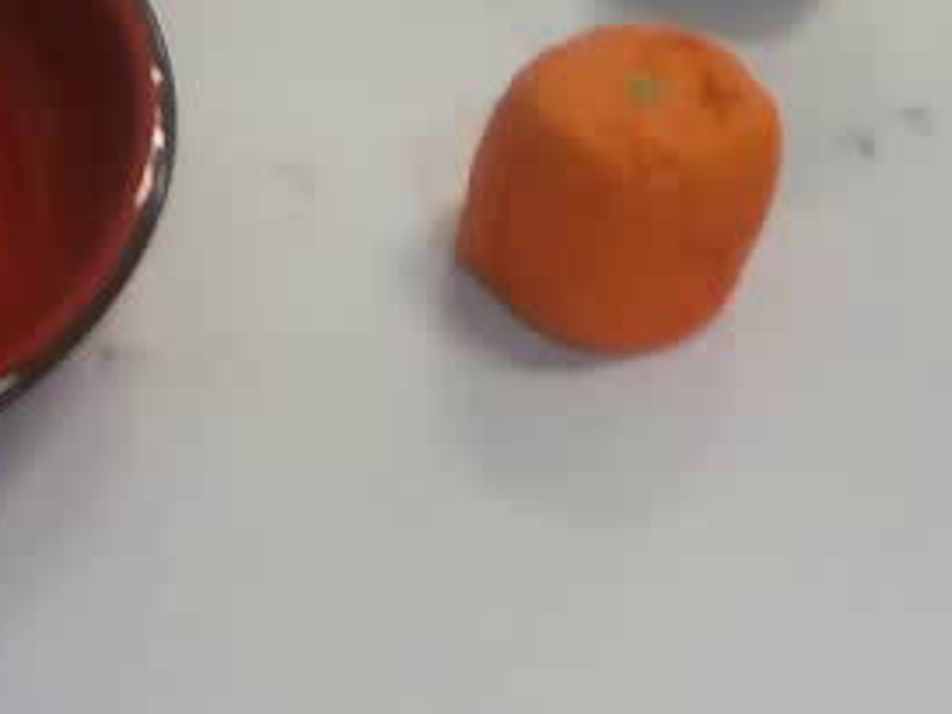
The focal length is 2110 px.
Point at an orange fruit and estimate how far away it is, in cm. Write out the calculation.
Pixel: (631, 159)
Edge pixels: (554, 333), (690, 34)
Size in pixels = √((690 - 554)² + (333 - 34)²) = 328 px
True size ≈ 6.9 cm
Distance = focal length × true size / size in pixels = 2110 × 6.9 / 328 = 44.4 cm
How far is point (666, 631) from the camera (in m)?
0.407
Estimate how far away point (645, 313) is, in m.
0.443
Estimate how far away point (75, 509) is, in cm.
40.6
